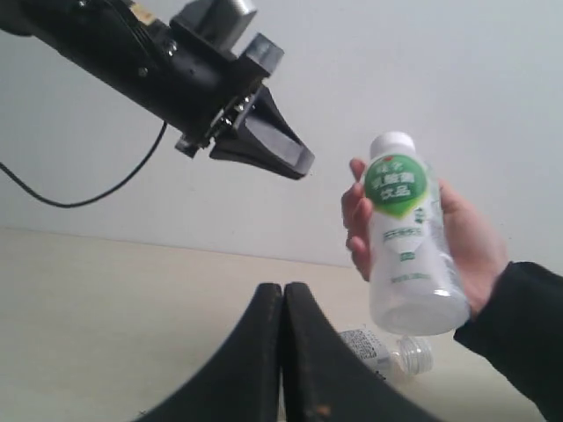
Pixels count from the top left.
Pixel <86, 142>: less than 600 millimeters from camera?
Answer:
No.
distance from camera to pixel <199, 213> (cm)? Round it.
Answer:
Roughly 78 centimeters.
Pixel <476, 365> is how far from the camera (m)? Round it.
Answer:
Roughly 0.48 meters.
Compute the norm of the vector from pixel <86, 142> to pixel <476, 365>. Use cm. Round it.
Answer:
Roughly 72 centimeters.
